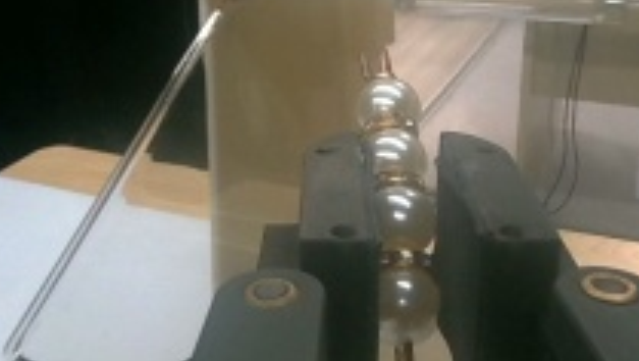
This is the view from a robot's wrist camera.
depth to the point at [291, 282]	3.0 in
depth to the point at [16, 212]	22.8 in
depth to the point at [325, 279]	3.2 in
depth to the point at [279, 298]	2.9 in
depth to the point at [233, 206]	6.9 in
